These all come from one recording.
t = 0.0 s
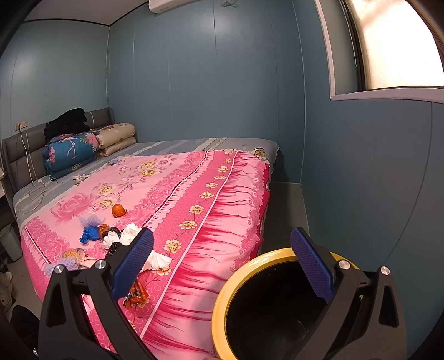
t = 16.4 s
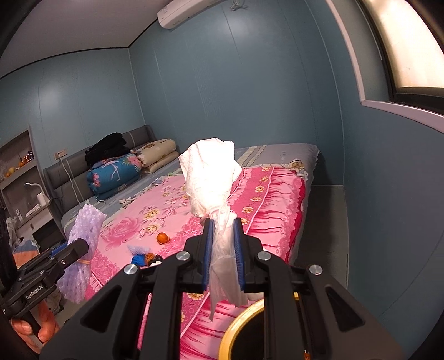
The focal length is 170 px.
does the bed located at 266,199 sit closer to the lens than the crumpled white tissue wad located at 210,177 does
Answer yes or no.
No.
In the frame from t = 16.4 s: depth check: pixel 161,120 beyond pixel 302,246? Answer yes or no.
Yes.
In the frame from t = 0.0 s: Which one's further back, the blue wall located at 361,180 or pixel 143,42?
pixel 143,42
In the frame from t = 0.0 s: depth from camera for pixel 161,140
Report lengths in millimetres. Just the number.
2049
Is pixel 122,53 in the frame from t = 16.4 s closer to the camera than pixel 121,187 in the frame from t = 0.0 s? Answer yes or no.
No.
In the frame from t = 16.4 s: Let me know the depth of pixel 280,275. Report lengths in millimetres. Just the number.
65
